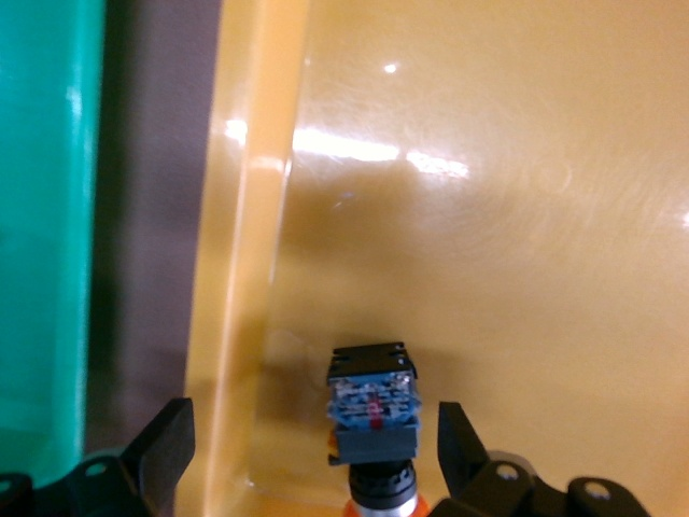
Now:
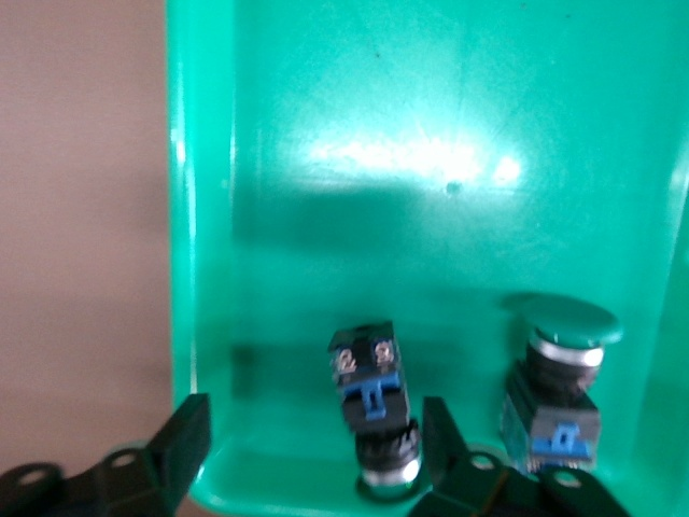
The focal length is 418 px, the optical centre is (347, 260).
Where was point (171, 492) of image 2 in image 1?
on the gripper
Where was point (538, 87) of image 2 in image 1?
out of view
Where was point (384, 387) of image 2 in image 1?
moved
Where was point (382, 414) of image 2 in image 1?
moved
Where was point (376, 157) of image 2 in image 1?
out of view
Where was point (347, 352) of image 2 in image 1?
moved
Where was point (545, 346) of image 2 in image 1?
out of view
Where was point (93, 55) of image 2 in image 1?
out of view
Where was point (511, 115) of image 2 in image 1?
out of view
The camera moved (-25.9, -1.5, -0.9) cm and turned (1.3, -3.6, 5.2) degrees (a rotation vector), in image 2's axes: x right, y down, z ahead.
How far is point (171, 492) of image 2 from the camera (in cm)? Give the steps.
In image 1: it moves with the camera, so can't triangulate
Estimated depth ≈ 11.8 cm
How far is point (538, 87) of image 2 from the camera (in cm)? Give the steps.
In image 1: out of view, so can't triangulate
Estimated depth ≈ 18.3 cm
